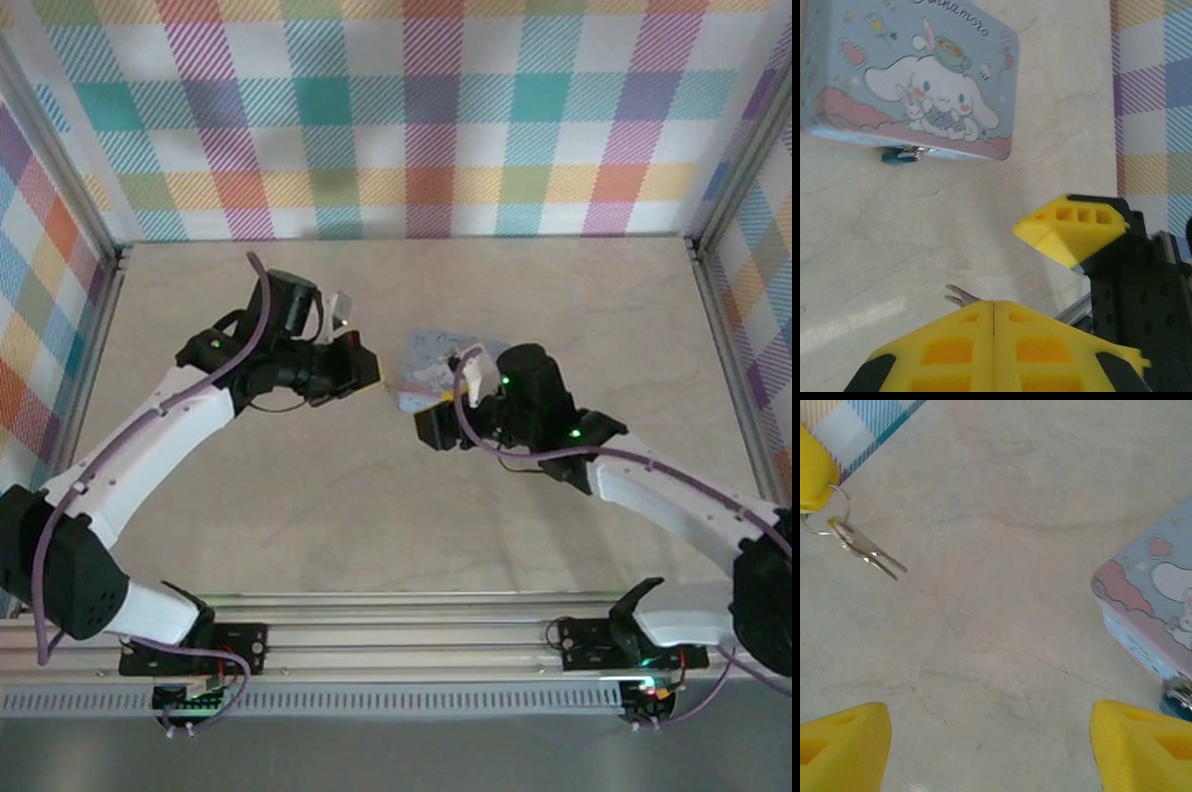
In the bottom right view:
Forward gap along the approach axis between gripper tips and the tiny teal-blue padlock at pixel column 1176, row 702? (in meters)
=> Around 0.081 m to go.
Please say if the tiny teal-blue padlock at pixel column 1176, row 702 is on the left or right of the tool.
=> From what I can see, right.
